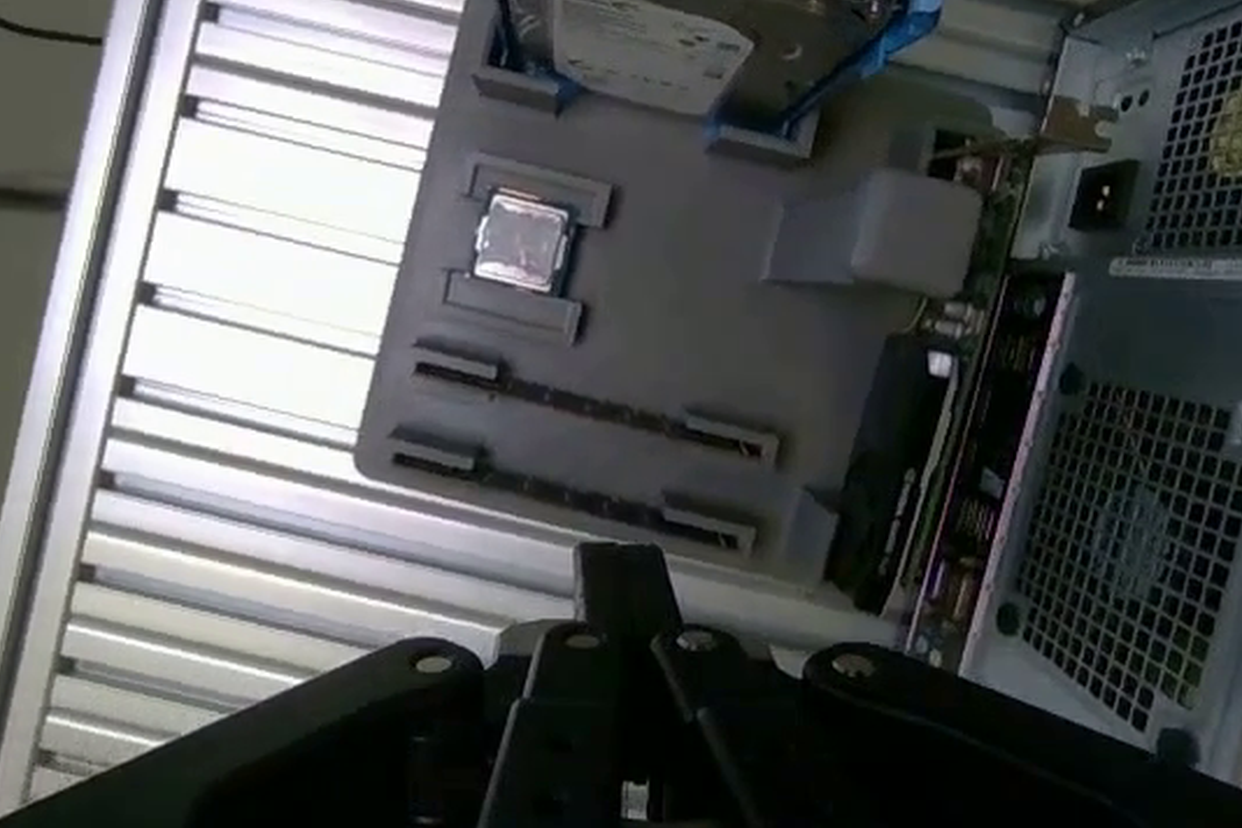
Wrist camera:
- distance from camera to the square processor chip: 353 mm.
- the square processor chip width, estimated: 35 mm.
